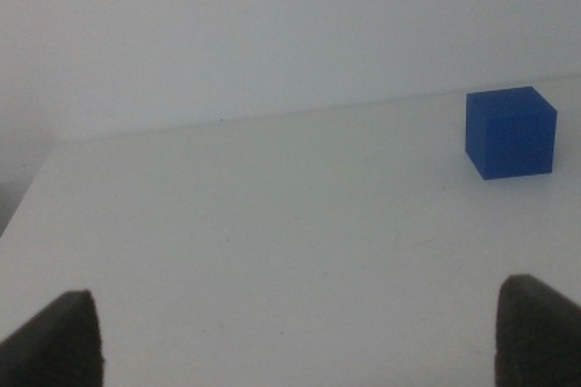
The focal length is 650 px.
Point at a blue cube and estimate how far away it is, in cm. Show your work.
Pixel: (511, 115)
Edges: (466, 137), (553, 128)
Apparent size = √((553 − 466)² + (137 − 128)²) = 87 px
Actual size ≈ 6.5 cm
Depth = focal length × actual size / apparent size = 650 × 6.5 / 87 = 48.6 cm
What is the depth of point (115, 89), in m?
0.644
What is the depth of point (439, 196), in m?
0.488
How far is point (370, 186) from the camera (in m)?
0.514
